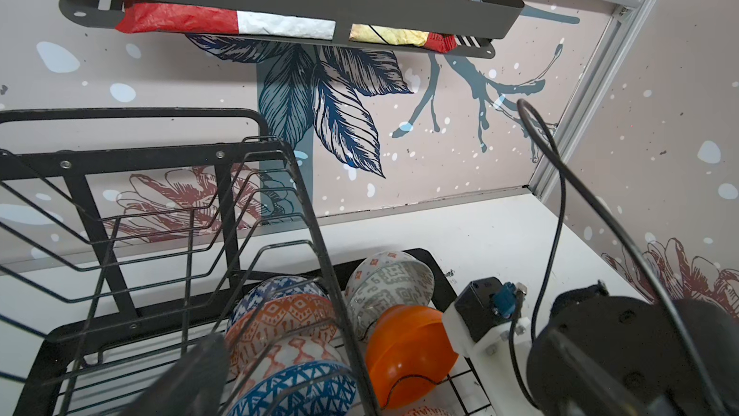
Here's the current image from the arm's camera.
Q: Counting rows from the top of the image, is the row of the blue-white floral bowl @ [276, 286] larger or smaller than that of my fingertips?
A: smaller
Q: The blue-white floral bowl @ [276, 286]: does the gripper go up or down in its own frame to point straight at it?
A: down
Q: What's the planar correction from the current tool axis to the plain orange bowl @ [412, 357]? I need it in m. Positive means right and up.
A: [0.038, -0.252]
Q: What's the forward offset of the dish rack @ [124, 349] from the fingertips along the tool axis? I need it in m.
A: 0.165
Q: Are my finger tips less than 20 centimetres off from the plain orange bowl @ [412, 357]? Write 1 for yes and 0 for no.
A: 0
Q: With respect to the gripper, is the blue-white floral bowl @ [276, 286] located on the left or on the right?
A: left
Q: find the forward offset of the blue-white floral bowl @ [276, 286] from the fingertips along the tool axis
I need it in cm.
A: 17.7
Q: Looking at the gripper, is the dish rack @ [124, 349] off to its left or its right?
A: left
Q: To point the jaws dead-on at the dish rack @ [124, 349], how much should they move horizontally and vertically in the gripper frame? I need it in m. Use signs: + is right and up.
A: [-0.272, -0.232]
